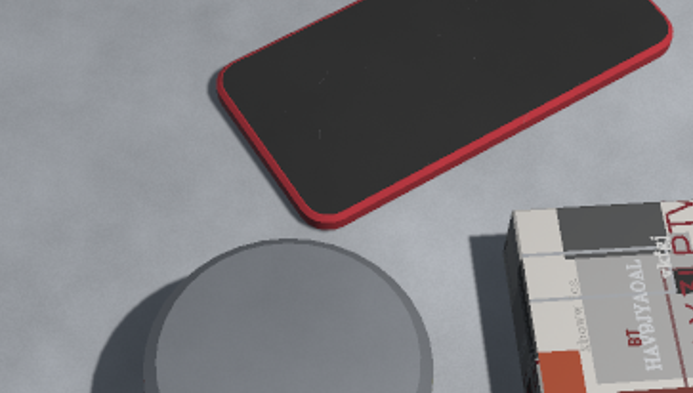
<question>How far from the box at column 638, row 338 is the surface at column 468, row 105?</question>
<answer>About 10.9 cm apart.</answer>
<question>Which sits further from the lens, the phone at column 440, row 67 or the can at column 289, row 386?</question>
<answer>It's the phone.</answer>
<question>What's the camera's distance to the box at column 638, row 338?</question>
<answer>49.1 cm.</answer>
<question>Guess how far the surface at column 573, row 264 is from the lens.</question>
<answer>Maybe 50.3 cm.</answer>
